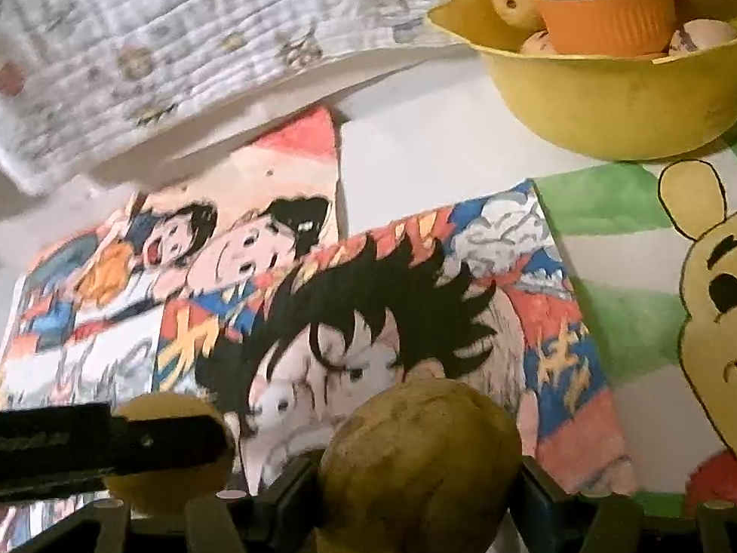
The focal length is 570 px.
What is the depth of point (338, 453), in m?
0.125
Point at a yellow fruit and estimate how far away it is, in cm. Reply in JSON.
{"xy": [166, 491], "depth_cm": 19.3}
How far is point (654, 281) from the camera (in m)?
0.260
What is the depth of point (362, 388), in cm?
28.2
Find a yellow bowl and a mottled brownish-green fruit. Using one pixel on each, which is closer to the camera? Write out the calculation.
Yellow bowl: pixel (594, 105), depth ≈ 25.9 cm
Mottled brownish-green fruit: pixel (417, 474), depth ≈ 11.6 cm
Compare the depths: 11.6 < 25.9
Closer to the camera: mottled brownish-green fruit
